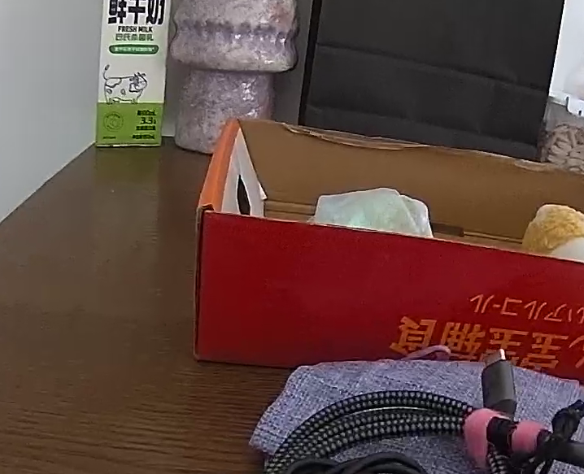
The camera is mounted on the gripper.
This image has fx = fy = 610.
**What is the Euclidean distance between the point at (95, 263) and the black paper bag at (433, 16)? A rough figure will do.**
About 17 inches apart.

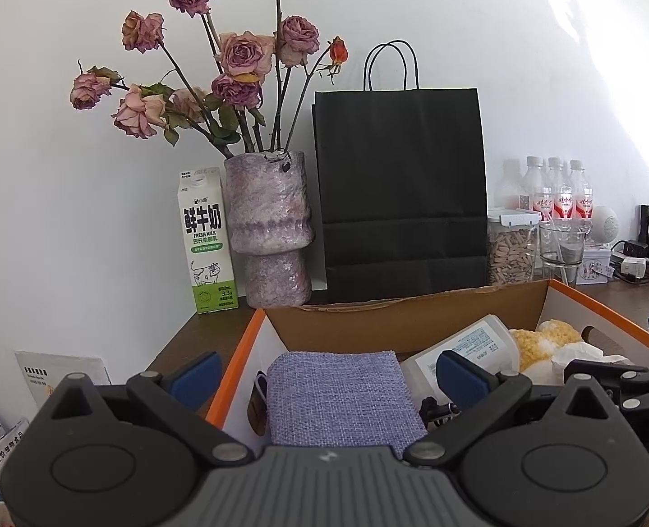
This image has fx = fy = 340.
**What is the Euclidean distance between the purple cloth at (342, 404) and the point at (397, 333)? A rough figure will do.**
About 7 inches apart.

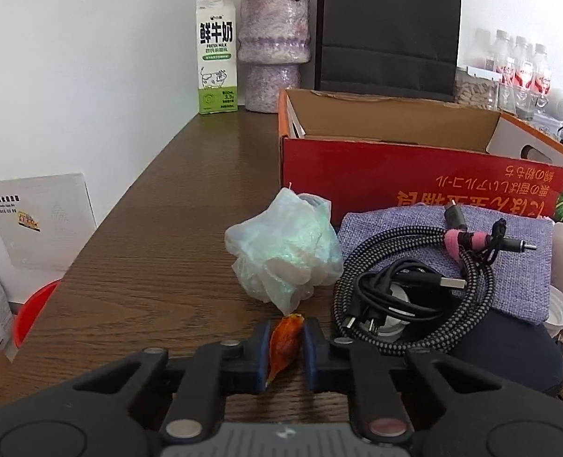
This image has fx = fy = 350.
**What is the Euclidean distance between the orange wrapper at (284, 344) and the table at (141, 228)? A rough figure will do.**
About 7 inches apart.

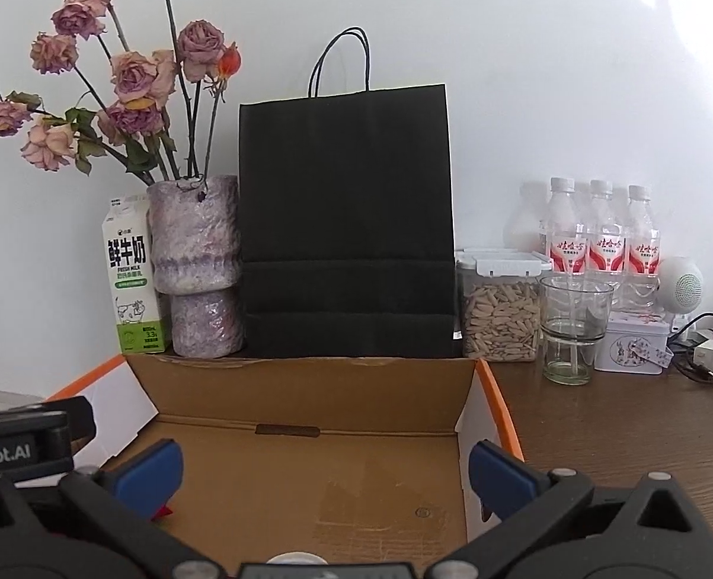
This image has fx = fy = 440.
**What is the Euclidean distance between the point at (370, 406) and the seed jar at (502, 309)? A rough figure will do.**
About 9 inches apart.

